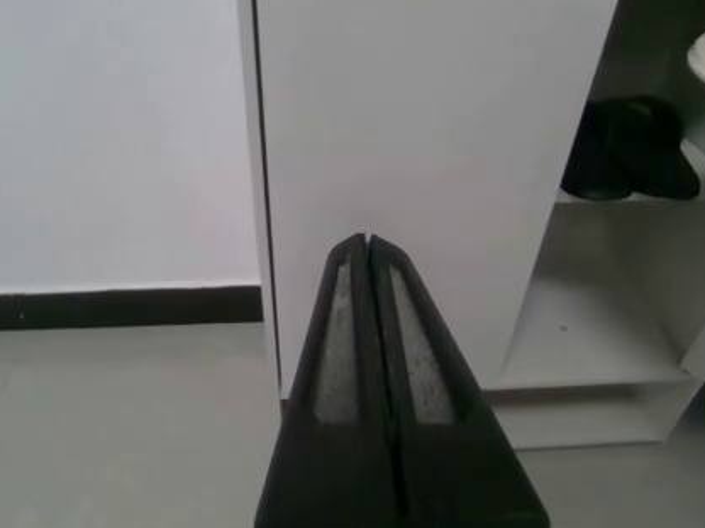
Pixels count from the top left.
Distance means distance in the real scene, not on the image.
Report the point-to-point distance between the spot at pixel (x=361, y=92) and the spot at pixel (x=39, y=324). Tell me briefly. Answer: ~0.704 m
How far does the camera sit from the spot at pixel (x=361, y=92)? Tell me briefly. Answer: Roughly 0.405 m from the viewpoint.
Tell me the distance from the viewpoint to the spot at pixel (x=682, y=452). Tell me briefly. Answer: 0.770 m or so.
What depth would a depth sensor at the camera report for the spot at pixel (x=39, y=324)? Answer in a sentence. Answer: It's 0.852 m away.
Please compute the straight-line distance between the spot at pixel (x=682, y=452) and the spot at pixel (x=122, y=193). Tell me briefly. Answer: Straight line: 0.833 m.
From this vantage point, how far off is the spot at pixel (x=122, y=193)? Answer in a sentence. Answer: That's 0.745 m.
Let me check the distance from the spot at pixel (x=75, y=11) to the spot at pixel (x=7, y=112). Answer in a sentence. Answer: It comes to 0.159 m.
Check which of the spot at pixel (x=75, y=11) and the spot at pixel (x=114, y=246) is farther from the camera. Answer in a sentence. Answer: The spot at pixel (x=114, y=246) is more distant.
